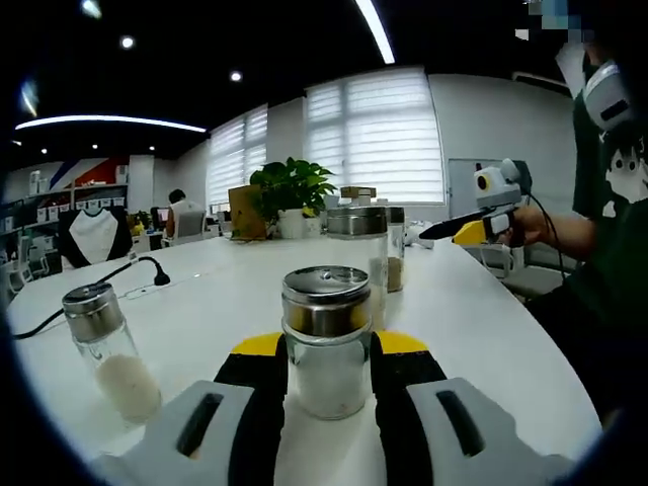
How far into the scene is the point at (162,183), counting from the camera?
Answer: 3.749m
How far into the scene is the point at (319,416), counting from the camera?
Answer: 0.096m
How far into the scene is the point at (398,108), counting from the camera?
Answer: 2.078m
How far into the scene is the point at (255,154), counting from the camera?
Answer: 2.990m
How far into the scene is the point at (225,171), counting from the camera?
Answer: 3.327m
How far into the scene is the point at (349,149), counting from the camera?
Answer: 2.403m
